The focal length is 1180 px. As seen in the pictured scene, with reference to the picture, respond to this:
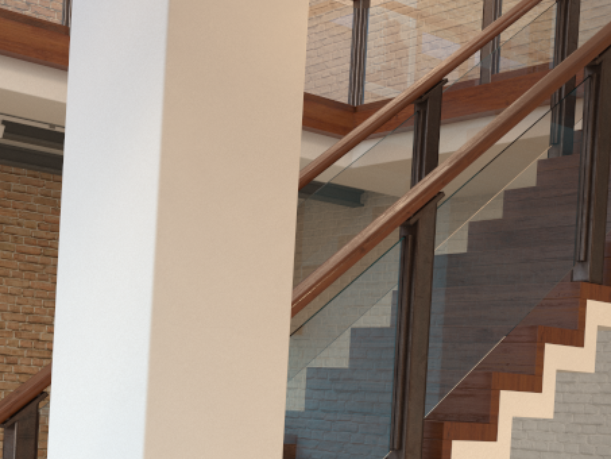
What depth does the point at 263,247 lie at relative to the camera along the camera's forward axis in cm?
303

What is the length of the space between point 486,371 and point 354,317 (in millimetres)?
692

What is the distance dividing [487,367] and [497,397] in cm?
33

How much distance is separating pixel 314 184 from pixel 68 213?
7.24 meters

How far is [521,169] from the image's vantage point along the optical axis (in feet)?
15.0

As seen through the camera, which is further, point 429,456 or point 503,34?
point 503,34

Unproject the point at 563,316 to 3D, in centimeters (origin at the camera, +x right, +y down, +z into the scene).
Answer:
(101, 35, 475)

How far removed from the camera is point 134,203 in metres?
2.88

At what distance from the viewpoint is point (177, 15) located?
2898 millimetres

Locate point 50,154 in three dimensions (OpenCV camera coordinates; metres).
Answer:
(-2.06, -0.60, 9.56)

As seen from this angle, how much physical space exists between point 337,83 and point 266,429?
5.95m

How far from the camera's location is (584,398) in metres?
8.70

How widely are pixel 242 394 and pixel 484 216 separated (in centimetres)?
174

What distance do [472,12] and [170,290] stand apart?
571cm

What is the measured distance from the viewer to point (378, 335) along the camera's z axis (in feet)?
13.1

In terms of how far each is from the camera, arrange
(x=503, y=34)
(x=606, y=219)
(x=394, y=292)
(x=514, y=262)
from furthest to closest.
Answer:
1. (x=503, y=34)
2. (x=606, y=219)
3. (x=514, y=262)
4. (x=394, y=292)

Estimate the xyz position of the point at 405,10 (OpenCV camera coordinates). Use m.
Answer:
(0.67, -1.49, 8.60)

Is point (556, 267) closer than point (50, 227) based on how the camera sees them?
Yes

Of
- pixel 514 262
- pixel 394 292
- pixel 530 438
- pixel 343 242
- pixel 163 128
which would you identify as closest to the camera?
pixel 163 128

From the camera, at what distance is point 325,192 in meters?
5.13

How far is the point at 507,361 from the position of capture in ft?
15.1

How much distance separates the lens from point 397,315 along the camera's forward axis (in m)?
4.08

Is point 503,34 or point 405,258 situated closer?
point 405,258
